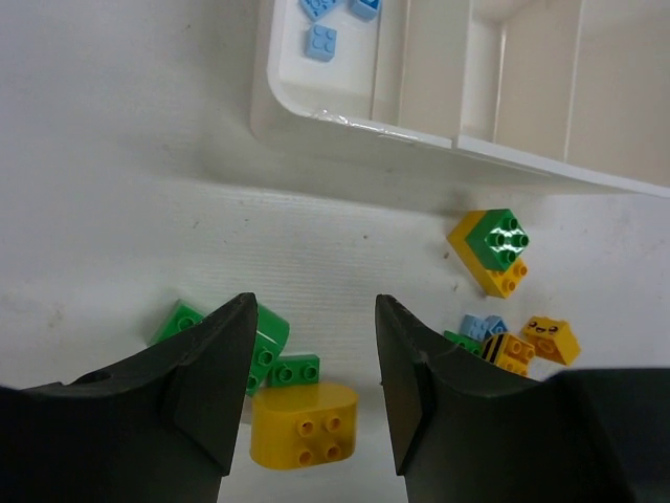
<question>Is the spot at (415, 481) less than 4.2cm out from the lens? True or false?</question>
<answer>False.</answer>
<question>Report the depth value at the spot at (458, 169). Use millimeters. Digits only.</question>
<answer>251</answer>
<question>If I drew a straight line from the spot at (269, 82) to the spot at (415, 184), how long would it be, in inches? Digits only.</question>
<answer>6.4</answer>
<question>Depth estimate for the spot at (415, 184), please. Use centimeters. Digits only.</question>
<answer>29.2</answer>
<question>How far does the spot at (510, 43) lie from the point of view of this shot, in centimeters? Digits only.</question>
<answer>30.3</answer>
